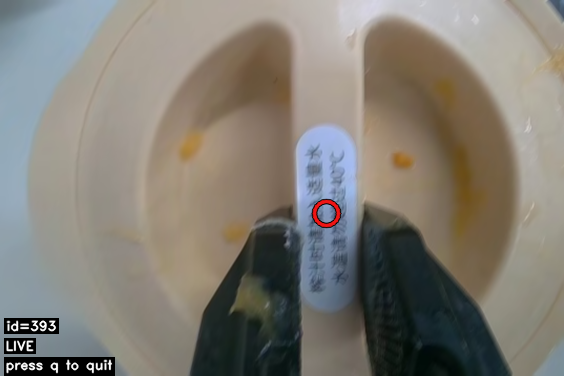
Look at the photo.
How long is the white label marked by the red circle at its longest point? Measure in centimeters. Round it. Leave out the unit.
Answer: 4
